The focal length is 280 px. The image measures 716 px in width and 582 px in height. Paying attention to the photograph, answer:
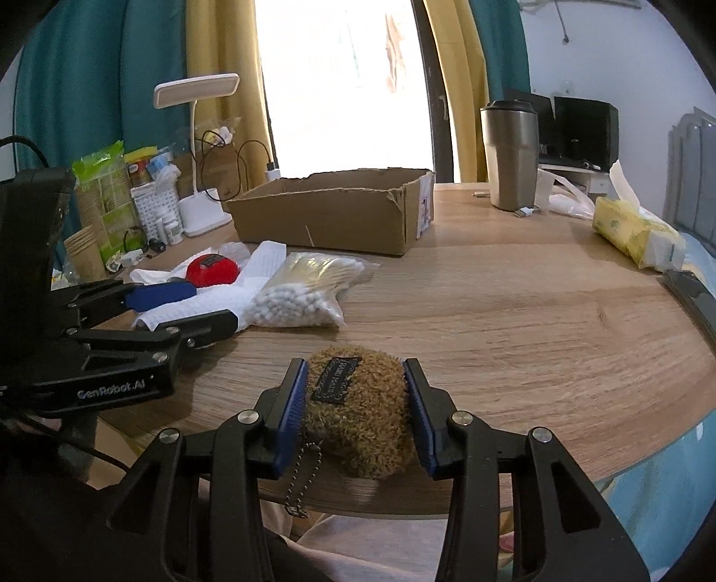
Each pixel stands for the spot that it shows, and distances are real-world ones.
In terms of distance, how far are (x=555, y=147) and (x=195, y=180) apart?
189.9 cm

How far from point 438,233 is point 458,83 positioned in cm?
88.3

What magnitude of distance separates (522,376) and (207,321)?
18.2 cm

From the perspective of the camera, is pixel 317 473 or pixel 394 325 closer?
pixel 317 473

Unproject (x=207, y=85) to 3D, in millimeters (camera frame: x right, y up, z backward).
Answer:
(-242, 344, -312)

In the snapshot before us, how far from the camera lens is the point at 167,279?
0.688 feet

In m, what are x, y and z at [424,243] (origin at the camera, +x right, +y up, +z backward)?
(0.076, 0.054, -0.289)

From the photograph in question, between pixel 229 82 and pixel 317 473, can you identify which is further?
pixel 229 82

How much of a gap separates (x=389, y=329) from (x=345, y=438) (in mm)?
98

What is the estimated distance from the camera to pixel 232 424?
0.232ft

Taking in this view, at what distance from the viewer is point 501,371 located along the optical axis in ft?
0.438

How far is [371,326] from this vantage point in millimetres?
186

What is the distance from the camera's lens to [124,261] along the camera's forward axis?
39.7cm

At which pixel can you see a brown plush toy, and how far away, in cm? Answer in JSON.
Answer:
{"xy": [358, 416], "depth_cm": 9.5}

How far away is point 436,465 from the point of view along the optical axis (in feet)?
0.204

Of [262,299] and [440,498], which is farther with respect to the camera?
[262,299]

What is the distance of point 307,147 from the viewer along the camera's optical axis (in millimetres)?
1669

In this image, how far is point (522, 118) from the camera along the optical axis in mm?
263
